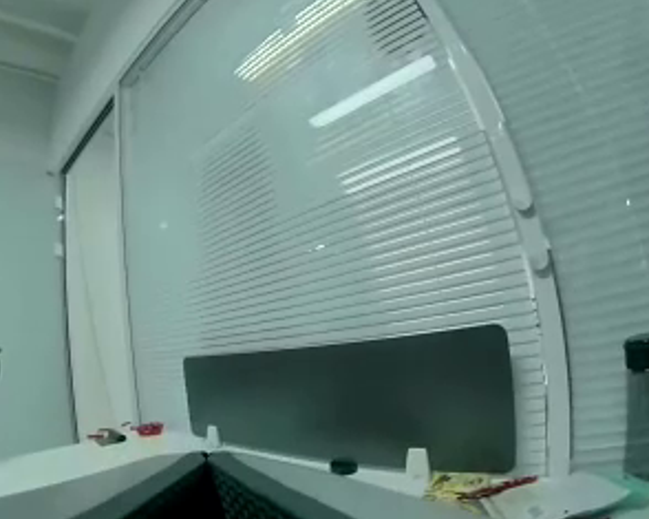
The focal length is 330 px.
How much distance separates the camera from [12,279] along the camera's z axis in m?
1.301

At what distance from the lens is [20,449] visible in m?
1.083

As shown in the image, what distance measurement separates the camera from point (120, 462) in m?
0.620

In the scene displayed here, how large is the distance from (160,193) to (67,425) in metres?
1.469

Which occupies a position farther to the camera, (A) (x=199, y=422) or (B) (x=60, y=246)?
(B) (x=60, y=246)

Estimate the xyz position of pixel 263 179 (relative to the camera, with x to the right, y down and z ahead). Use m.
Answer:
(-0.145, -0.201, 0.821)

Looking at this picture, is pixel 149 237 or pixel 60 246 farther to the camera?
pixel 60 246

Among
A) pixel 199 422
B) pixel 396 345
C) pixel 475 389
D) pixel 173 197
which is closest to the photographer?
pixel 475 389

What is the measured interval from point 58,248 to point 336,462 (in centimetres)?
196.2

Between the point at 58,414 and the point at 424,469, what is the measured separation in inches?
73.51

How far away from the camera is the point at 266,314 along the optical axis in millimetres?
773

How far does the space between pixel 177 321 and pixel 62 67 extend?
2367 mm

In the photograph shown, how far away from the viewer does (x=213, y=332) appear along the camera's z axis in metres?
0.857

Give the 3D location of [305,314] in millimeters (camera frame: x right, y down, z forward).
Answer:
(-38, 118, 720)

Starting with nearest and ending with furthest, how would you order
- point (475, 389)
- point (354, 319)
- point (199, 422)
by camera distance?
point (475, 389), point (354, 319), point (199, 422)

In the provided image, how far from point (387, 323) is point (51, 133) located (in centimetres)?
243.3

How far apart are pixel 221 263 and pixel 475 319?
24.10 inches

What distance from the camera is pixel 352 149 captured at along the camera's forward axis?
705 millimetres

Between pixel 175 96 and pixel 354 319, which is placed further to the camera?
pixel 175 96

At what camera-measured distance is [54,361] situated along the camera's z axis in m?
1.393

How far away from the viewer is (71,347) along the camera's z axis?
4.888 feet

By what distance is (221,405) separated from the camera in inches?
30.27

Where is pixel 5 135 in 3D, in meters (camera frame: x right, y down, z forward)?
(-1.937, -0.864, 1.422)
